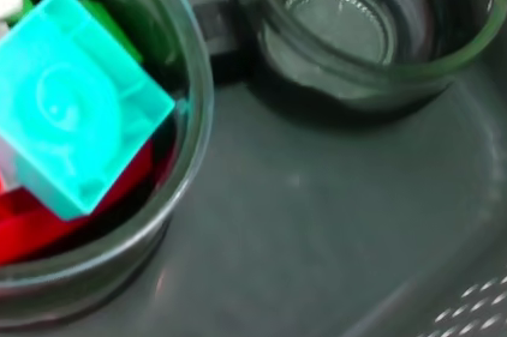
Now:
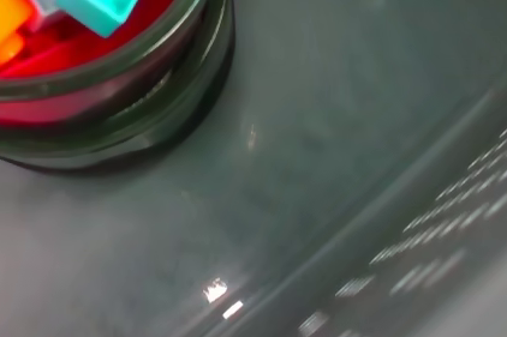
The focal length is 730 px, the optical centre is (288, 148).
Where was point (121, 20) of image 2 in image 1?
[86, 211]
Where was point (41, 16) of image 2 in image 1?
[3, 189]
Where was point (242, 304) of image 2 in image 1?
out of view
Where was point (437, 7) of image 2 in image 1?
[357, 207]
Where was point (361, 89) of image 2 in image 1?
[279, 273]
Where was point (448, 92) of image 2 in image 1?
[358, 288]
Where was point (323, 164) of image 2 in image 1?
out of view
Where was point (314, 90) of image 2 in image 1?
[235, 268]
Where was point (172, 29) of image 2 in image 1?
[135, 232]
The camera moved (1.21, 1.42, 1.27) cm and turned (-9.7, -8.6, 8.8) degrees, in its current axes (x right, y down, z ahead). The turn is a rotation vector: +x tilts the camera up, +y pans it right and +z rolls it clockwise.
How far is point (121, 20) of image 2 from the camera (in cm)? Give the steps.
Match in image 1: (86, 211)
Lens distortion: small
With the camera's turn undone = (86, 211) rotated by (9.7, 8.6, -8.8) degrees = (203, 108)
Shift in y = 108 - 20 = 88 px
Pixels from centre = 108 - 148 = -40 px
Depth = (focal length · move down - pixels from centre · move ahead) / shift = (730 · 1.42 - (-40) · 1.27) / 88 = (1036.6 - (-50.8)) / 88 = 1087.4 / 88 = 12.4 cm
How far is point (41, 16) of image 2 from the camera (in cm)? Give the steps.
Match in image 1: (3, 189)
Lens distortion: small
With the camera's turn undone = (3, 189) rotated by (9.7, 8.6, -8.8) degrees = (123, 99)
Shift in y = 99 - 16 = 83 px
Pixels from centre = 99 - 148 = -49 px
Depth = (focal length · move down - pixels from centre · move ahead) / shift = (730 · 1.42 - (-49) · 1.27) / 83 = (1036.6 - (-62.23)) / 83 = 1098.83 / 83 = 13.2 cm
